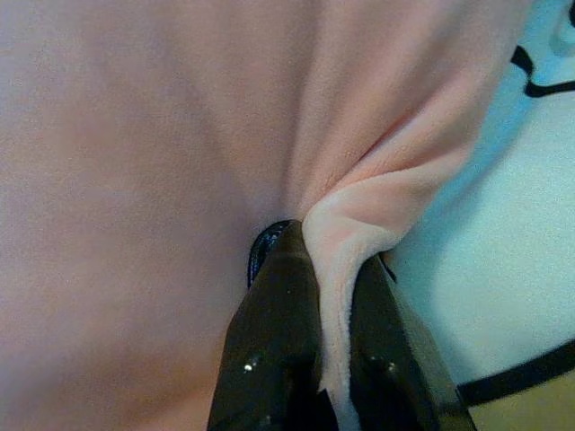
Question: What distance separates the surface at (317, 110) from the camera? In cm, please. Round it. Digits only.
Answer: 9

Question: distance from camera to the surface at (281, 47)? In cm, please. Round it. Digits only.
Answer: 8

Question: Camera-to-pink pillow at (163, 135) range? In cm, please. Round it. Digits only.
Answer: 8

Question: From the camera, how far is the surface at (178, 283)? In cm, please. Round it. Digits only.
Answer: 8

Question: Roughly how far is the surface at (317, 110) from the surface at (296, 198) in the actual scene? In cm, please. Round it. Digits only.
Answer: 2

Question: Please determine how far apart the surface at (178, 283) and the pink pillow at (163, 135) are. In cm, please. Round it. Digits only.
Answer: 3

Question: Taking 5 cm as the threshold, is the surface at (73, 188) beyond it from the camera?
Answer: Yes.

